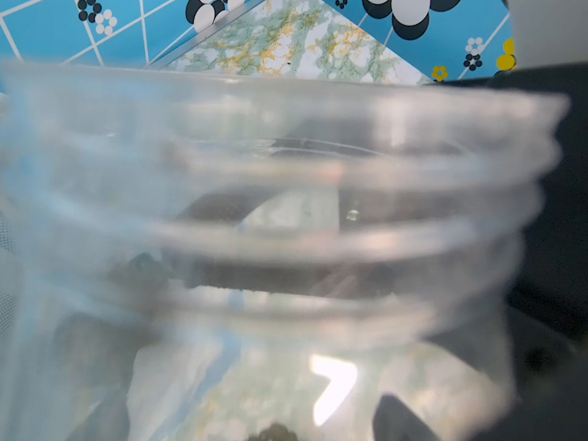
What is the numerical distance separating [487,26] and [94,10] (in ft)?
2.206

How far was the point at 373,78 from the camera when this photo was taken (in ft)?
2.228

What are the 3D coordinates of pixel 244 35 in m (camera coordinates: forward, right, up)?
(0.654, -0.102, 0.349)

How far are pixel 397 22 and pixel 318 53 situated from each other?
0.199m

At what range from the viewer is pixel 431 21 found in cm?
70.1

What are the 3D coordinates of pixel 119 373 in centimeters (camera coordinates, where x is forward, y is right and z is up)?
(20.0, -11.0, -9.0)

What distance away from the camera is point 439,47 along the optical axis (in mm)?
723

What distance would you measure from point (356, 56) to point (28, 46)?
57.3 centimetres

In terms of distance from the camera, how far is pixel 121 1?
0.486 metres

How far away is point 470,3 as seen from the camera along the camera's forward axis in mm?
643

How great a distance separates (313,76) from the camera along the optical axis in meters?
0.650

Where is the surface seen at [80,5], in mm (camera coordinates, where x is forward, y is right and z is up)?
(437, -312, 294)

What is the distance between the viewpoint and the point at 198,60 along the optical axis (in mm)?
607

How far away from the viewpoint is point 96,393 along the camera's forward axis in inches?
7.97

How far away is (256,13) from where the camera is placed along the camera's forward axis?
2.241ft
